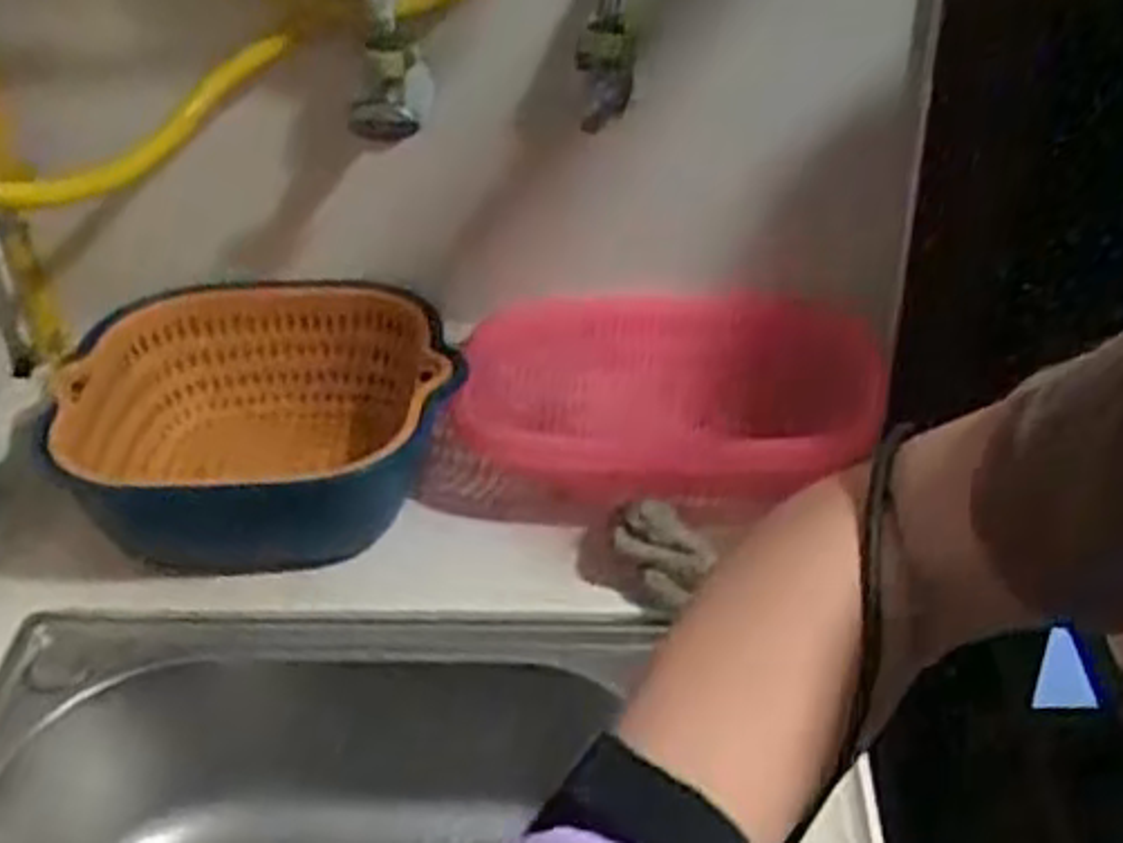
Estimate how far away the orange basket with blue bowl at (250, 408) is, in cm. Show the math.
Edge pixels: (38, 427), (435, 427)
Real size ≈ 27.5 cm
Size in the image = 435 − 38 = 397 px
Focal length ≈ 1280 px
Distance from the camera = focal length × real size / size in the image = 1280 × 27.5 / 397 = 88.7 cm
